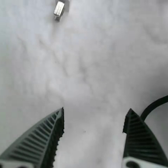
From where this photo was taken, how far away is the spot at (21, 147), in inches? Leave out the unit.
3.3
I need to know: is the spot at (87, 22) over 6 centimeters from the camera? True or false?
true
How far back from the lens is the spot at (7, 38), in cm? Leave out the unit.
15.0
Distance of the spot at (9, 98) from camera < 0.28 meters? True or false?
true
